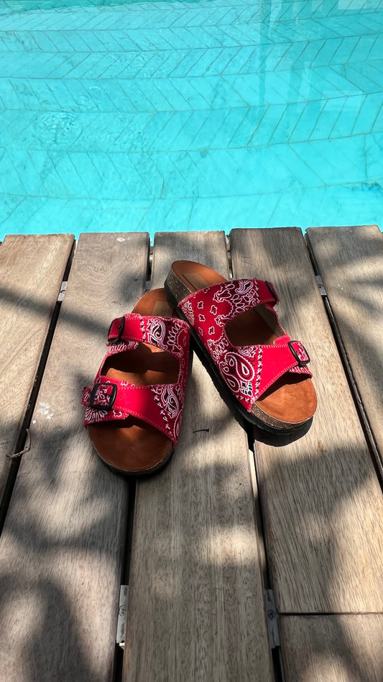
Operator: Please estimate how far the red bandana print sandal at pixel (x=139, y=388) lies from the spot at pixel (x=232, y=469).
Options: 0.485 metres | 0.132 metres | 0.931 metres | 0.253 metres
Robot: 0.132 metres
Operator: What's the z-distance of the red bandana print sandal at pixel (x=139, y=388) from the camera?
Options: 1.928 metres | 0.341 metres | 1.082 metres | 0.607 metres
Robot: 0.607 metres
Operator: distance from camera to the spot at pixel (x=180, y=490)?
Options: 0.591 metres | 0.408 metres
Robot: 0.591 metres
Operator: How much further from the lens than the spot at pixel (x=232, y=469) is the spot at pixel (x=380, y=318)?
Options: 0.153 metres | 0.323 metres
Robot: 0.153 metres
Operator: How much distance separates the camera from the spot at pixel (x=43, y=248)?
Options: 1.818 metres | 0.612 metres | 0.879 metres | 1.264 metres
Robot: 0.879 metres
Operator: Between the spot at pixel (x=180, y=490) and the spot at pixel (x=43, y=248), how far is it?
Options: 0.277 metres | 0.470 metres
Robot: 0.470 metres
